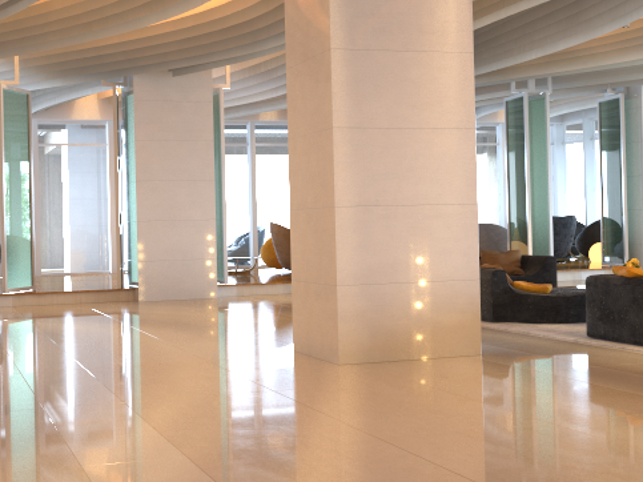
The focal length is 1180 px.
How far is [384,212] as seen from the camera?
372 inches

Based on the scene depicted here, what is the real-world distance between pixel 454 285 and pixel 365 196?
1.06m

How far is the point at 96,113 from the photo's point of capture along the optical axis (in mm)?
25330

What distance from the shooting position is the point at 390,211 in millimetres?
9473

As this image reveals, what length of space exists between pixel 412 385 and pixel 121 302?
10.9 metres

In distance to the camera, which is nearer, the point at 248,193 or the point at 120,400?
the point at 120,400

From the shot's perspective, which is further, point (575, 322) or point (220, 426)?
point (575, 322)

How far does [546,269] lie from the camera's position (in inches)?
660

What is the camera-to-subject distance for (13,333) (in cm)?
1324

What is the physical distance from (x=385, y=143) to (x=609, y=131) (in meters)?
13.6

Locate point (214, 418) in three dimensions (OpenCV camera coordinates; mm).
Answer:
(-615, 1029, 6893)

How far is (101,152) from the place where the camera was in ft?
85.0

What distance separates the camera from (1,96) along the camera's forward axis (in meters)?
18.1

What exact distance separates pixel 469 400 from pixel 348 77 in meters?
3.15

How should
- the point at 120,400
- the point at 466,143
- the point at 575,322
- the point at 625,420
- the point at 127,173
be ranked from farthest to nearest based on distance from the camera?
the point at 127,173, the point at 575,322, the point at 466,143, the point at 120,400, the point at 625,420

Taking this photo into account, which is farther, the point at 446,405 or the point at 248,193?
the point at 248,193

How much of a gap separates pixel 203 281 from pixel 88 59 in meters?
3.87

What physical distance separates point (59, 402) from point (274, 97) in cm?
1631

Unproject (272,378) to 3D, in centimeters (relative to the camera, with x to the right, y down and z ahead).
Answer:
(-36, 100, 862)

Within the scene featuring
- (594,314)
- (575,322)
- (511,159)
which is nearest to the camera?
(594,314)

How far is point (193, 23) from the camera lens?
15799 millimetres

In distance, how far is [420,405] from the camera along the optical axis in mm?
7149

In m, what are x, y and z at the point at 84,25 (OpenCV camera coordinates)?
(-2.94, -2.68, 14.74)
